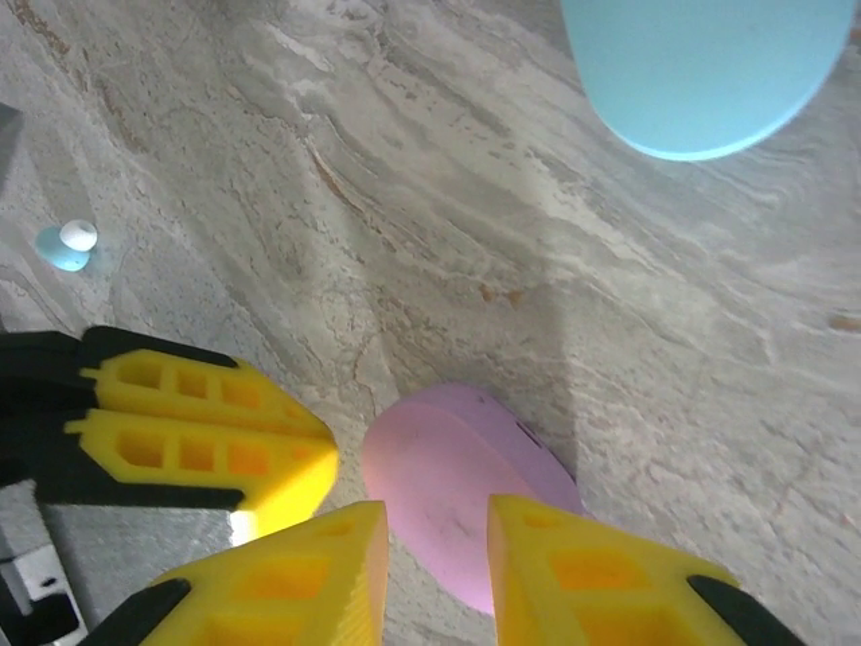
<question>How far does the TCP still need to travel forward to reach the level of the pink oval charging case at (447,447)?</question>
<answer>1.1 inches along the approach axis.</answer>
